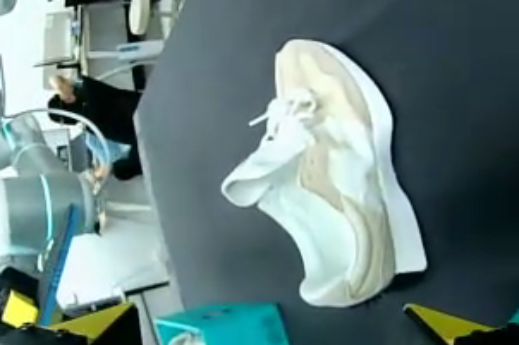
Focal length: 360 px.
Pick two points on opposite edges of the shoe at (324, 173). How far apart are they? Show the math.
Real span ≈ 20.4 cm
Opposite edges: (271, 103), (401, 272)
Apparent span = √((401 − 271)² + (272 − 103)²) = 213 px
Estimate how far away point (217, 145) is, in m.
0.68
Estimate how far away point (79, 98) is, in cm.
206.0
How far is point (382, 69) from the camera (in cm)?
35.0
